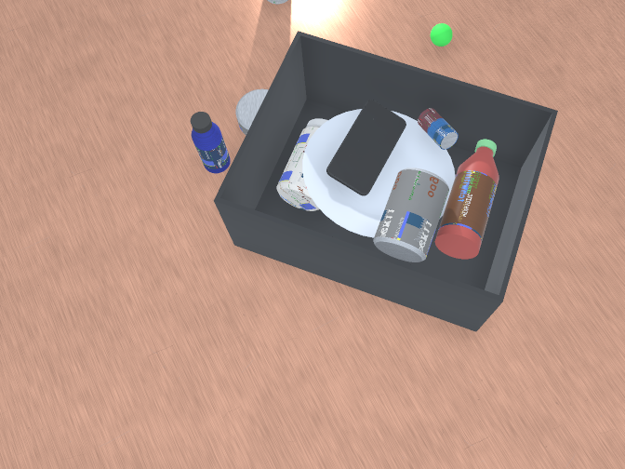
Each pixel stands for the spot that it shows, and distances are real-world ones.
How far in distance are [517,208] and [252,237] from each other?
0.39m

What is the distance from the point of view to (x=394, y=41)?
1.13 metres

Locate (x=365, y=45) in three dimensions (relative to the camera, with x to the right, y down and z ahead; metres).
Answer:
(0.098, -0.345, 1.132)

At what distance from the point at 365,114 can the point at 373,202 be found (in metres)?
0.14

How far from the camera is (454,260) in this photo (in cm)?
97.0

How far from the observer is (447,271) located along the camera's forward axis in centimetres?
96.3

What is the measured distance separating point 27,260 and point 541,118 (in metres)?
0.82

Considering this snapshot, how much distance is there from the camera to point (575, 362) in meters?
0.91

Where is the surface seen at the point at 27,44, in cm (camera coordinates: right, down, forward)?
(-51.8, -34.7, 116.5)

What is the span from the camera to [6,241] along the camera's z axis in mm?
1021

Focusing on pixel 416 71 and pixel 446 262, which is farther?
pixel 446 262

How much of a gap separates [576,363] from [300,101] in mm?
606

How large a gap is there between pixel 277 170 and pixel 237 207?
8.72 inches

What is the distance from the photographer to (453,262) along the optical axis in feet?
3.18

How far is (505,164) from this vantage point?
1027mm

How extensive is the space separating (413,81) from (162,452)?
0.65m

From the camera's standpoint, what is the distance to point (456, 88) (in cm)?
90.4

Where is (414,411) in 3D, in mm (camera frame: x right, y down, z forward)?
(147, 256, 892)

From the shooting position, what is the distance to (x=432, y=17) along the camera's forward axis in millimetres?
1149
